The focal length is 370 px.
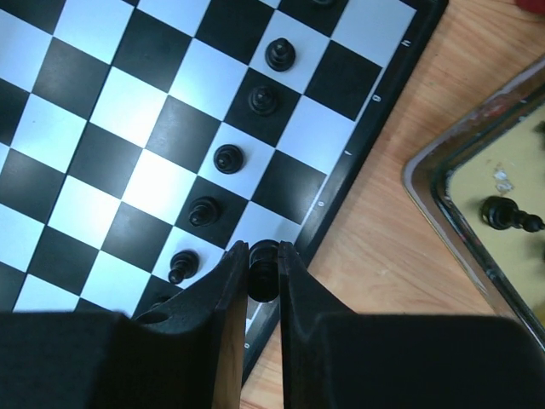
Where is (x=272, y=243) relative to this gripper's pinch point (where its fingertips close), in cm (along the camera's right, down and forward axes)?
(0.3, -0.2, 0.7)

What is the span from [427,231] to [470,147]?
7.1 centimetres

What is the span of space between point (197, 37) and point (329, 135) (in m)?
0.09

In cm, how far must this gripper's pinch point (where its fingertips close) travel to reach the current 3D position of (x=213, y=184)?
6.6

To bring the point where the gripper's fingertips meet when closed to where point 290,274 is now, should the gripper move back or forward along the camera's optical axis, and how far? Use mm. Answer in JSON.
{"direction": "back", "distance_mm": 45}

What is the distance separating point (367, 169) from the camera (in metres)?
0.22

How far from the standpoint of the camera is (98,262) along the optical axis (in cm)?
20.9

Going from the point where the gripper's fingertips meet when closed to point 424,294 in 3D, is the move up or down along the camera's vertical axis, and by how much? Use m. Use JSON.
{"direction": "down", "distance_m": 0.038}

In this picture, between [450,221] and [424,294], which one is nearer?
[450,221]

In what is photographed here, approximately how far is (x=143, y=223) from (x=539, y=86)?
0.21 meters

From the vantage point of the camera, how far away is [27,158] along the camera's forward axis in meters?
0.20

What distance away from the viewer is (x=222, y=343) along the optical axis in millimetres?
74

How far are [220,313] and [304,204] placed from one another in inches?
5.12

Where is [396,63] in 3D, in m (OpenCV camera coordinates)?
(0.065, -0.074, 0.190)

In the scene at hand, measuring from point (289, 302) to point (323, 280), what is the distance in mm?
148

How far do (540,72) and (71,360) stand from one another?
0.765 ft

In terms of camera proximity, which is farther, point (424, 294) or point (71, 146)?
point (424, 294)

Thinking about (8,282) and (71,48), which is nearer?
(71,48)

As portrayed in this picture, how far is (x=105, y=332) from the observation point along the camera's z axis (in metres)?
0.03

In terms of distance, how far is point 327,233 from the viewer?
0.732ft

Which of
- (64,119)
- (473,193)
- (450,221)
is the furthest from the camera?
(473,193)

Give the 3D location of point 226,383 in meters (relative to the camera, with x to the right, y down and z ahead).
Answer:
(-0.010, 0.039, 0.081)

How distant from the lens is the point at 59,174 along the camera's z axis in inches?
7.87

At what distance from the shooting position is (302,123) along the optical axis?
19.5cm

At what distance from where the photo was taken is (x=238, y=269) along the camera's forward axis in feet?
0.36

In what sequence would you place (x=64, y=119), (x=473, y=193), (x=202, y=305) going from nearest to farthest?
(x=202, y=305)
(x=64, y=119)
(x=473, y=193)

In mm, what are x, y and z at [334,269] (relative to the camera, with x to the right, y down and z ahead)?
(38, 40, 227)
